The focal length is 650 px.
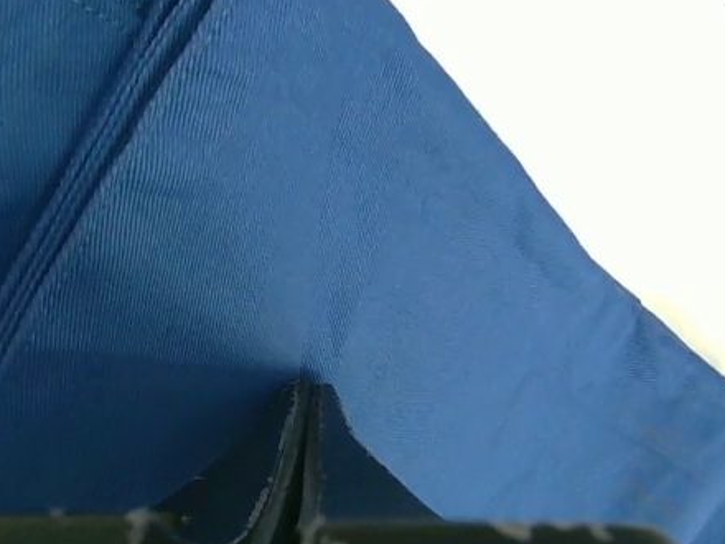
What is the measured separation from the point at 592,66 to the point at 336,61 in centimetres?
10.0

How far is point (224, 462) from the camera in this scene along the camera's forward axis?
93 millimetres

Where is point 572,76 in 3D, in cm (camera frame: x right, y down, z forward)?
(6.2, -5.7, 19.7)

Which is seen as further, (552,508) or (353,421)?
(552,508)

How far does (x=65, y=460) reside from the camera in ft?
0.38

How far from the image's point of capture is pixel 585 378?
0.25 m

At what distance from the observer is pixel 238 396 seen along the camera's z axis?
0.450 ft

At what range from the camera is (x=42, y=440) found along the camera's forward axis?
111 mm

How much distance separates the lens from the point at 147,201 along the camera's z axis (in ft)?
0.38

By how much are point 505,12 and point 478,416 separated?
4.67 inches

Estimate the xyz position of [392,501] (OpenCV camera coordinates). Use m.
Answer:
(0.004, 0.029, 0.079)

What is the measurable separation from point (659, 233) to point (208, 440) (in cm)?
21.3

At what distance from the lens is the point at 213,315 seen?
0.13 metres

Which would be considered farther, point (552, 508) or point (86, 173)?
point (552, 508)

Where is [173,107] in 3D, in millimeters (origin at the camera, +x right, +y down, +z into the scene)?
(-33, -29, 115)

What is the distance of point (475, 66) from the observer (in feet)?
0.55

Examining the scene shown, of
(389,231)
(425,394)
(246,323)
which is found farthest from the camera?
(425,394)

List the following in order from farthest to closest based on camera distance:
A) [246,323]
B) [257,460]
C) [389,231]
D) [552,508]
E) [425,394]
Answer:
[552,508] > [425,394] > [389,231] > [246,323] > [257,460]

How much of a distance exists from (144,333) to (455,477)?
12.8cm

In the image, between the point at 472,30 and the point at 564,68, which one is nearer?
the point at 472,30

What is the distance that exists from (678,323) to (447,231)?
0.20m

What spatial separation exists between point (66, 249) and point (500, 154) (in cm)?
11.6

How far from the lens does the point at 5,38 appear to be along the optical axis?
9.6cm
